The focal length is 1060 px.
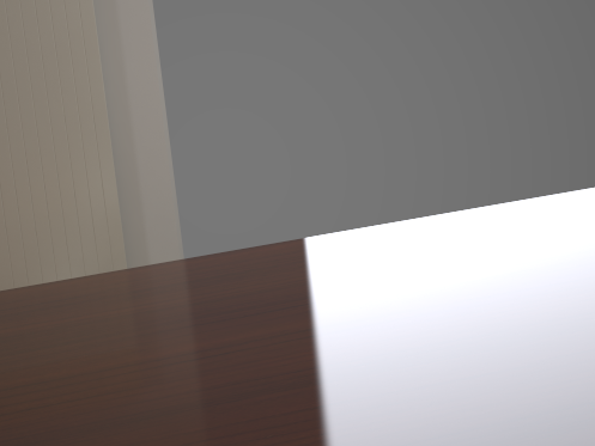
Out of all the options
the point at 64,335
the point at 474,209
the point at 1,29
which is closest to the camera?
the point at 64,335

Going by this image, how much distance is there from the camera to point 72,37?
3.66 meters

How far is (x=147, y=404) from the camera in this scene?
982 mm

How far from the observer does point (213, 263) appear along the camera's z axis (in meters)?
1.38

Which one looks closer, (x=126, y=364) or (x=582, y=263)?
(x=126, y=364)

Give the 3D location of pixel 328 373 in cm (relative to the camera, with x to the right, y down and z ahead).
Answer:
(3, 14, 101)

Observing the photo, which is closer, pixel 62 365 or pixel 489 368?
pixel 489 368

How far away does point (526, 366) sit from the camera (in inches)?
38.8

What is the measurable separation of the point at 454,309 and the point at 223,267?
1.12 ft

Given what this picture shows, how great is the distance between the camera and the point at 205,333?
3.75 ft

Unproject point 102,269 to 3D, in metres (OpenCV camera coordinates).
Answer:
(-0.71, 0.17, 3.88)

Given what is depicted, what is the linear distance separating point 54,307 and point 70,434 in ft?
1.17

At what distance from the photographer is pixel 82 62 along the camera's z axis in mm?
3689

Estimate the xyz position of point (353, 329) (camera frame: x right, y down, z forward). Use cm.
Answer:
(6, 11, 111)

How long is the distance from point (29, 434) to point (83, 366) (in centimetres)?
15

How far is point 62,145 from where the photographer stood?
3738 millimetres

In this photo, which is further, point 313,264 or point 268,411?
point 313,264

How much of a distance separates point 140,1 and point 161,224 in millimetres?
832

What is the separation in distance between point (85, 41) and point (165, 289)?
255cm

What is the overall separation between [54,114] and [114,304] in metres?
2.57

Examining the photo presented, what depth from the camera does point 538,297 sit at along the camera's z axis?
115 centimetres

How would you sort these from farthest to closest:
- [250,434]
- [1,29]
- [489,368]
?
[1,29]
[489,368]
[250,434]

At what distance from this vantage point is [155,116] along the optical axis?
3875 mm
